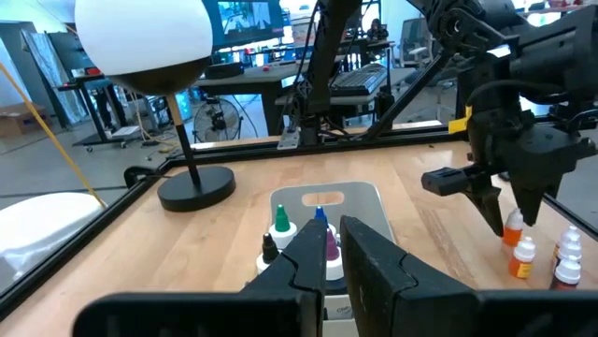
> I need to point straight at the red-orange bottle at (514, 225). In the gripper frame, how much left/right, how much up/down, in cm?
25.3 to the right / 13.3 down
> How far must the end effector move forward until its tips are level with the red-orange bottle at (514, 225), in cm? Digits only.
23.1
